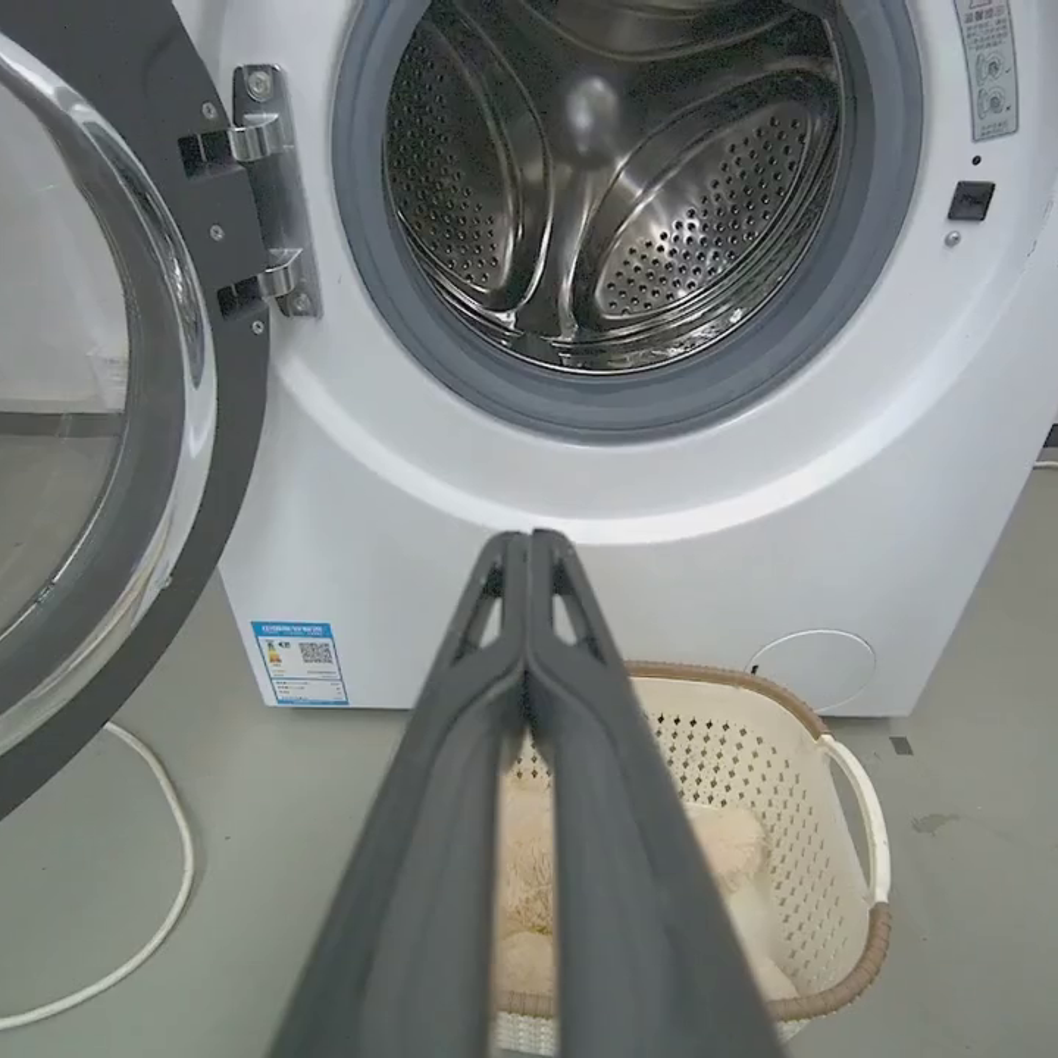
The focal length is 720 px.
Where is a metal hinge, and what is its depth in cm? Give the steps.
Position in the image: (262, 105)
Endpoints: (250, 65), (290, 314)
Size in the image = √((290 - 250)² + (314 - 65)²) = 252 px
True size ≈ 14.0 cm
Distance = focal length × true size / size in the image = 720 × 14.0 / 252 = 40.0 cm
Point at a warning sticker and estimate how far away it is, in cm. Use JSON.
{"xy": [294, 644], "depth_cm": 62.4}
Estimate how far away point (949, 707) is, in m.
0.72
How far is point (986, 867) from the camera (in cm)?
58.9
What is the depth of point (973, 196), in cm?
41.6
